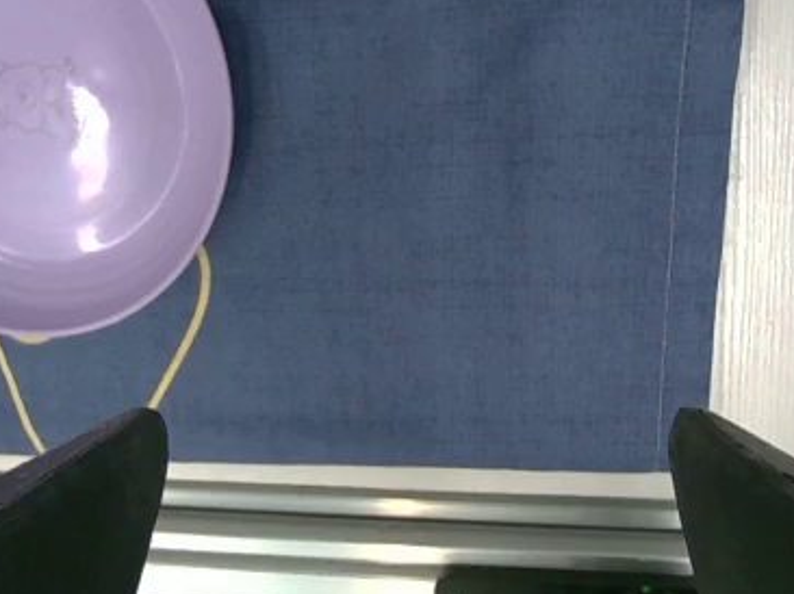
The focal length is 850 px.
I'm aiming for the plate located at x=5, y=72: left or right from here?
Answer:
left
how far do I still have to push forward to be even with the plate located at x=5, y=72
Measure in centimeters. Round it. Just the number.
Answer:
23
